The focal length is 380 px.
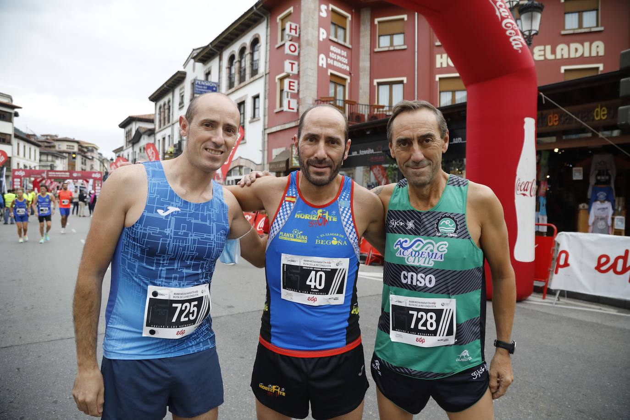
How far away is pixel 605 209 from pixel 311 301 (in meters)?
10.7

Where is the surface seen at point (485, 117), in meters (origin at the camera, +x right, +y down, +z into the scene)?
(2.80, -1.51, 6.18)

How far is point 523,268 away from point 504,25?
3827 millimetres

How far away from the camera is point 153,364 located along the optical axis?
163 centimetres

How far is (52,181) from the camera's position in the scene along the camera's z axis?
42.0m

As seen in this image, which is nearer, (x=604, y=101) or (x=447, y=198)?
(x=447, y=198)

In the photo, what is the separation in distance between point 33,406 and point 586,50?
65.6ft

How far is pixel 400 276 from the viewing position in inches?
75.5

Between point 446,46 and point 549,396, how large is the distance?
5.27 m

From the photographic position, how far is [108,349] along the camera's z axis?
1619 millimetres

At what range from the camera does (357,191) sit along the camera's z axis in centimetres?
213

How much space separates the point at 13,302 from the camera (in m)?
5.71

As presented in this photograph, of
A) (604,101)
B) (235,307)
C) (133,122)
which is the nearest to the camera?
(235,307)

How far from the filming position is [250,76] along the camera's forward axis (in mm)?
21953

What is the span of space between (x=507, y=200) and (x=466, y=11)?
116 inches

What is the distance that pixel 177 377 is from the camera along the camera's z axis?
1.67 m

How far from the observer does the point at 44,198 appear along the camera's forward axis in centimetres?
1322

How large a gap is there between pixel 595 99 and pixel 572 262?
4162 millimetres

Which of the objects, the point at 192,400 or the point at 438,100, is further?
the point at 438,100

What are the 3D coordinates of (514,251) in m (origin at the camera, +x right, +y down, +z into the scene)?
(3.30, 0.69, 6.22)

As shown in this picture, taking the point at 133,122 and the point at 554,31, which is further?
the point at 133,122

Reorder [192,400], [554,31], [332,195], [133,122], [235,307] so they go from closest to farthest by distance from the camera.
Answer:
[192,400], [332,195], [235,307], [554,31], [133,122]

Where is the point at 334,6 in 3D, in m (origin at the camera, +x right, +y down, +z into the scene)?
(0.93, -9.76, 18.08)
